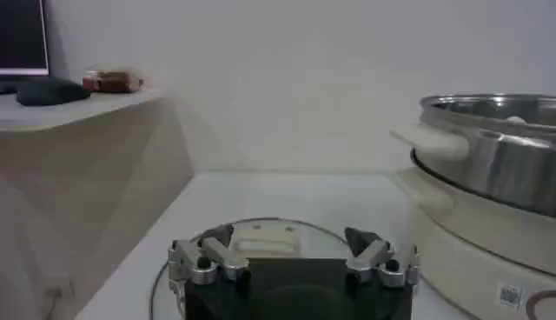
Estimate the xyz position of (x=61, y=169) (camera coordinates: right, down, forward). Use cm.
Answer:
(-58.2, 2.4, 77.1)

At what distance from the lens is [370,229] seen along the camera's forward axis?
1.601ft

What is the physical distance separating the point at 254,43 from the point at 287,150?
259 millimetres

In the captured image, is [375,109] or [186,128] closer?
[375,109]

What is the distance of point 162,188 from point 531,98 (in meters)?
0.785

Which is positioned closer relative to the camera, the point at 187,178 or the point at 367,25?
the point at 367,25

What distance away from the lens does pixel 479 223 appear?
289 mm

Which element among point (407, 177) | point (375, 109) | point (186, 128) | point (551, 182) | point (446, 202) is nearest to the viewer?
point (551, 182)

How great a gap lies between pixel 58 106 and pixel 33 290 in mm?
816

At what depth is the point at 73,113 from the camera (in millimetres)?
403

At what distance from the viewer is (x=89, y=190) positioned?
78.5cm

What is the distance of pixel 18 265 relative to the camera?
34.80 inches

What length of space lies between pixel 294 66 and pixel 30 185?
79.1 centimetres

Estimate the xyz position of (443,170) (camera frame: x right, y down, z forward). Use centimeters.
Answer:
(18.6, 1.2, 31.6)

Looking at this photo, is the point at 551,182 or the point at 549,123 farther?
the point at 549,123

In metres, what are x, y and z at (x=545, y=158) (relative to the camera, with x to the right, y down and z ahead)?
(0.222, -0.001, 0.235)

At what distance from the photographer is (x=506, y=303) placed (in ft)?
0.932

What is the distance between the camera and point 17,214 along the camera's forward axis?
2.711 ft

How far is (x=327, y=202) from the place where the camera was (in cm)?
57.6

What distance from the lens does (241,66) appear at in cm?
65.9

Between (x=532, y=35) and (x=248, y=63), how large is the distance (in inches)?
23.62

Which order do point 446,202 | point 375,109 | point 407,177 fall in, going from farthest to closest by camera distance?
1. point 375,109
2. point 407,177
3. point 446,202

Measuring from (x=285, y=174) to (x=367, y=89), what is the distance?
27.8 cm
